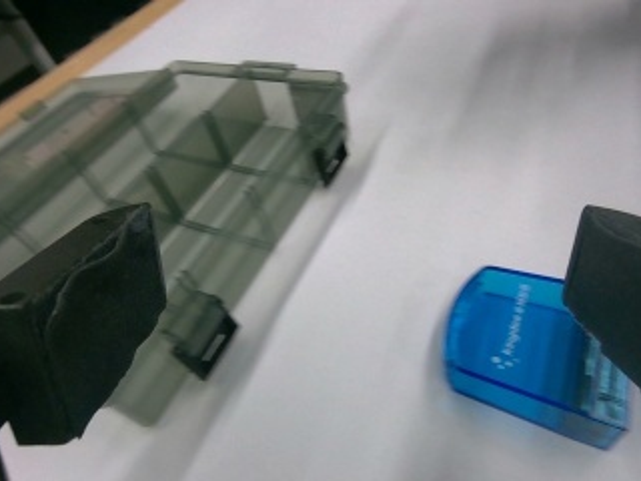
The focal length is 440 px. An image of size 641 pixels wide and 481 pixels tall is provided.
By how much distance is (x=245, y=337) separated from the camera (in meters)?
0.192

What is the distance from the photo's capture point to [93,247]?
75 millimetres

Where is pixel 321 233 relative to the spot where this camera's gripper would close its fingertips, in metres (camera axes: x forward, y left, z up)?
(0.117, 0.008, -0.001)

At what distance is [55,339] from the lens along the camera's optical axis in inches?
2.50

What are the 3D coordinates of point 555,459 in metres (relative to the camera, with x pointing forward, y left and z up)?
(0.139, -0.077, -0.072)

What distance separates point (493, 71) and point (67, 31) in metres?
2.402

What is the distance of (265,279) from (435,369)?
3.53 inches

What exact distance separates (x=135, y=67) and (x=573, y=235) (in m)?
0.386

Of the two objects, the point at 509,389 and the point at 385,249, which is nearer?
the point at 509,389

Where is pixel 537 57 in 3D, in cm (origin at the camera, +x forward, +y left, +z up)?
(29.8, -15.2, 12.8)

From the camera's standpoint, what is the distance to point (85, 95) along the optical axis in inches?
14.60

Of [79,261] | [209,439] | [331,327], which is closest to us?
[79,261]

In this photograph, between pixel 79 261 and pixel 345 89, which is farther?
pixel 345 89

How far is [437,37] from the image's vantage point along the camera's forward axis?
34.1cm

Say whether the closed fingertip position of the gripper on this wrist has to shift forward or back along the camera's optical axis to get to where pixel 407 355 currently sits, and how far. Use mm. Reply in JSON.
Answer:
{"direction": "forward", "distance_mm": 64}

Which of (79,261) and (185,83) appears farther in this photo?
(185,83)

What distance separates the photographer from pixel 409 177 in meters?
0.240

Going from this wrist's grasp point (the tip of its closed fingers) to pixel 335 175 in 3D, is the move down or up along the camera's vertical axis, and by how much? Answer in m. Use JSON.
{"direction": "up", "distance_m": 0.031}

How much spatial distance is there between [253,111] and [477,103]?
0.143 m

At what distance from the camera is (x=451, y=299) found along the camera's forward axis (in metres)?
0.185

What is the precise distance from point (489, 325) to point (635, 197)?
113 millimetres

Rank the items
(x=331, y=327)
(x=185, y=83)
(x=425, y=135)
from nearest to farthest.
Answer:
1. (x=331, y=327)
2. (x=425, y=135)
3. (x=185, y=83)

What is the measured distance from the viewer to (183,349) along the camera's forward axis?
0.527 ft

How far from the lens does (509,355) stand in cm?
14.7

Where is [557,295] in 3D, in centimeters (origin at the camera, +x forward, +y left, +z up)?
(15.8, -8.8, -2.0)

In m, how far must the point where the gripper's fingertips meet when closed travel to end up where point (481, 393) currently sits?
0.086
